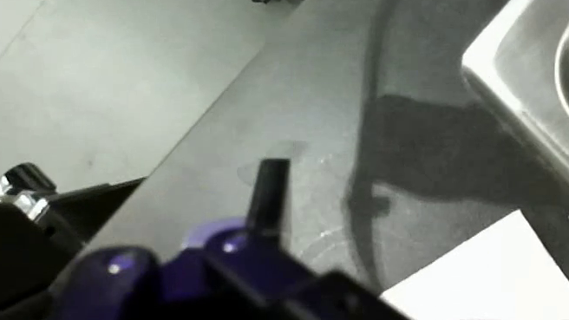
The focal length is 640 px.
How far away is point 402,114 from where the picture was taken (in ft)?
0.790

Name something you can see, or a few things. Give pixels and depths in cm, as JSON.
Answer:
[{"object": "steel sink", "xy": [532, 41], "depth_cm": 22.1}, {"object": "white paper sheet", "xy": [495, 279], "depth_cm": 23.6}]

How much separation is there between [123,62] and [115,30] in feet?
0.204

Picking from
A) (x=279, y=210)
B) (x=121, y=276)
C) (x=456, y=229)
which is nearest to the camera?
(x=121, y=276)

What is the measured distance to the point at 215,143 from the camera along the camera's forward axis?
263mm

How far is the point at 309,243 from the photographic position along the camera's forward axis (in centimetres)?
25.7

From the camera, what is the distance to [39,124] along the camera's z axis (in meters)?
1.312

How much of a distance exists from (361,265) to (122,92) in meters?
1.076

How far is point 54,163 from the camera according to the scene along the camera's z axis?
1309 millimetres

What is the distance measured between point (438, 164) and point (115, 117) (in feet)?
3.605

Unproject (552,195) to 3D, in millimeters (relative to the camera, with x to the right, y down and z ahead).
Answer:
(100, 13, 228)

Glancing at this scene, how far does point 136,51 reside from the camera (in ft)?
4.077

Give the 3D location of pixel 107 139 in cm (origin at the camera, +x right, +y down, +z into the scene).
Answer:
(-33.9, -4.2, 127.4)

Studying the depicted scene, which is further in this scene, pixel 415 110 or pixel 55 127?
pixel 55 127

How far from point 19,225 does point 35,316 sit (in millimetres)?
60

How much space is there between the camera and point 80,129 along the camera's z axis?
1289 mm

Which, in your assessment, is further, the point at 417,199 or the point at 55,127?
the point at 55,127

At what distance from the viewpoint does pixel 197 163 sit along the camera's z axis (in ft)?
0.871
